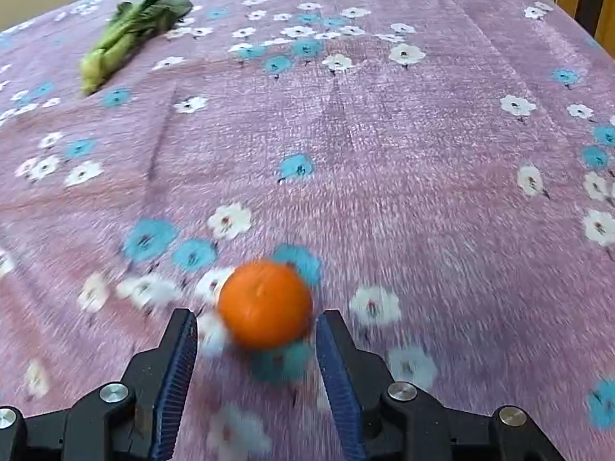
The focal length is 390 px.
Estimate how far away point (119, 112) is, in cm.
26.3
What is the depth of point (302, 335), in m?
0.14
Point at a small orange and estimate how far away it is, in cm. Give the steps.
Pixel: (266, 305)
Endpoints: (221, 321), (309, 288)
Apparent size = sqrt((309 - 221)**2 + (321 - 288)**2) = 94 px
Physical size ~ 3.4 cm
Distance from the camera = focal length * physical size / apparent size = 390 * 3.4 / 94 = 14.1 cm
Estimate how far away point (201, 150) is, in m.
0.22
